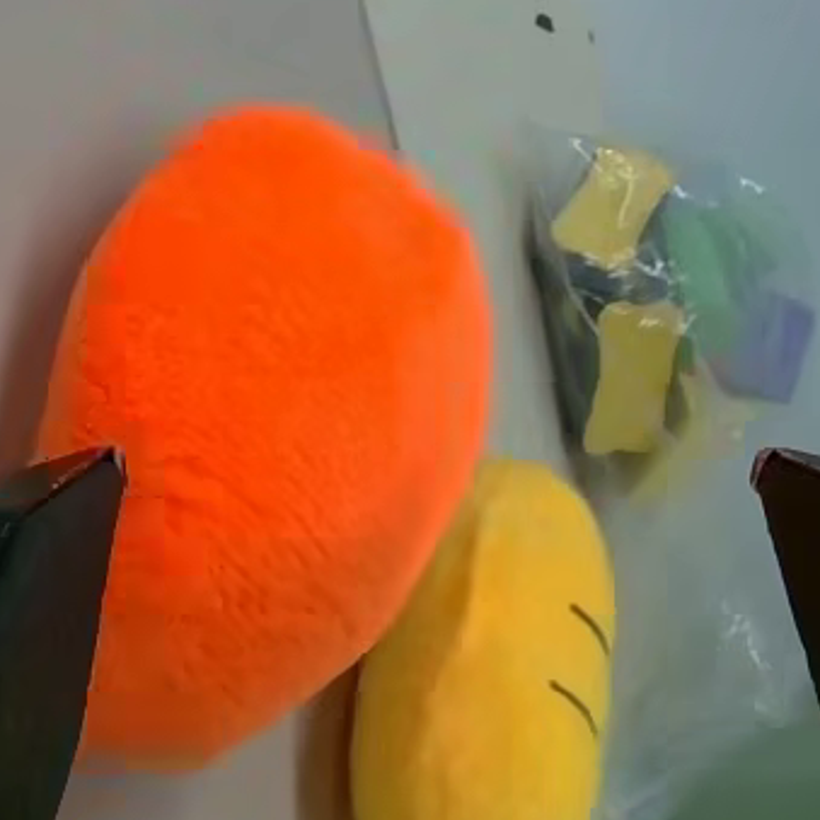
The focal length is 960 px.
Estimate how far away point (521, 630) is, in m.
0.194
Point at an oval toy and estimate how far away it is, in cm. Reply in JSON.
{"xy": [269, 424], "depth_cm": 12.1}
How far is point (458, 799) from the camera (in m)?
0.172
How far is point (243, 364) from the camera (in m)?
0.122
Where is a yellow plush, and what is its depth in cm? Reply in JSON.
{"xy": [487, 714], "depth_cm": 18.1}
